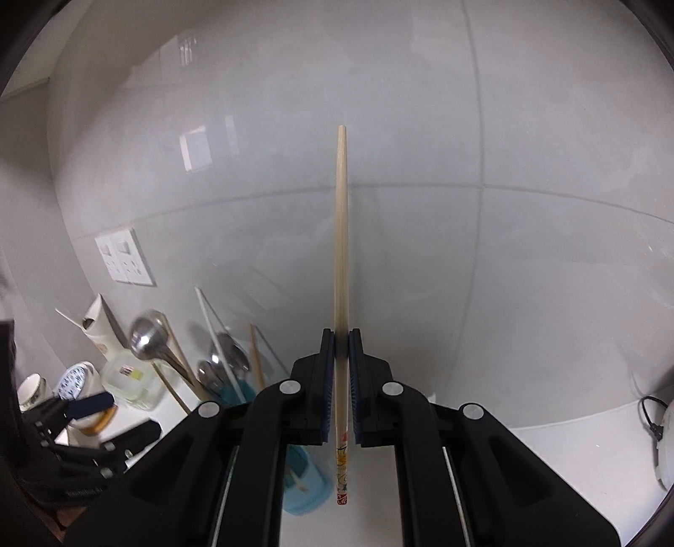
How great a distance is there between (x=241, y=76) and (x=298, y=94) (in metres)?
0.053

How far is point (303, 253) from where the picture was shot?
0.206m

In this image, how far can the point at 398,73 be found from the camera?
0.392 ft

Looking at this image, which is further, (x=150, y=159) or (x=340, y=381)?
(x=150, y=159)

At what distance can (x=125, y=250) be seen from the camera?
0.271 m

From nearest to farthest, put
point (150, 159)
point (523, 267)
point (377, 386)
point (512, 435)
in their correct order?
point (512, 435), point (377, 386), point (523, 267), point (150, 159)

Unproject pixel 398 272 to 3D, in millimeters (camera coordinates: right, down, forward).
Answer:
(41, -1, 193)

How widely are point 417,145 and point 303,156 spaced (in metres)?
0.076

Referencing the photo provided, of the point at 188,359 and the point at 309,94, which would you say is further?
the point at 188,359

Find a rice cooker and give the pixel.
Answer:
[665,441]

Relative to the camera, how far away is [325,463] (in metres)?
0.294

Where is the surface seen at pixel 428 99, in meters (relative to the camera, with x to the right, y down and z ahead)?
(0.051, -0.105, 0.124)

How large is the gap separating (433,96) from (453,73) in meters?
0.022

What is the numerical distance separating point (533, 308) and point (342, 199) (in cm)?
18.1

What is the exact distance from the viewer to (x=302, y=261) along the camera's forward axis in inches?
8.31

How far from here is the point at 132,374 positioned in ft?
1.218

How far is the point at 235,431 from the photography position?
0.065 metres

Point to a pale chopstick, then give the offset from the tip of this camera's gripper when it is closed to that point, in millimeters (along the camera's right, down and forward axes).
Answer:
(341, 235), offset (-2, -55, -6)

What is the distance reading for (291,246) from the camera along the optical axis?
0.206 metres
